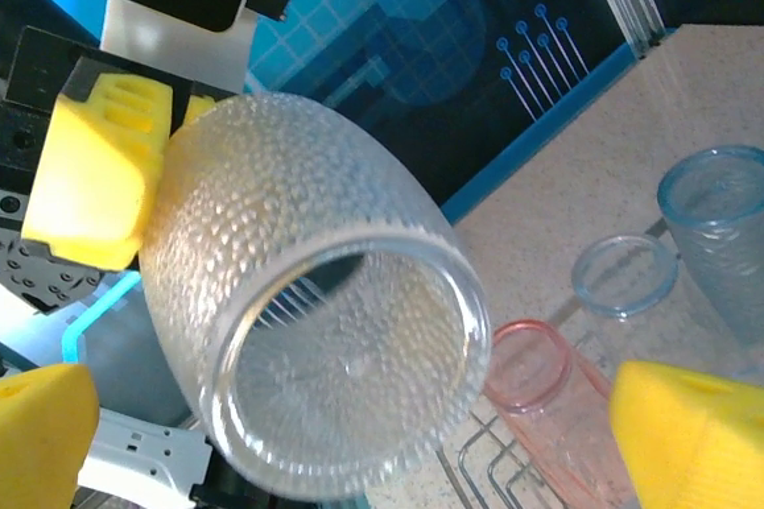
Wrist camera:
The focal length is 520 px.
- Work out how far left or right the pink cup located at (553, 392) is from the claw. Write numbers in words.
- Right: twelve centimetres.
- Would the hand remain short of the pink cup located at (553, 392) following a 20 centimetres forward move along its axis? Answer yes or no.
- No.
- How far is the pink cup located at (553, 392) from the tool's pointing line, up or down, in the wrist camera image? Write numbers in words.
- Down: sixteen centimetres.
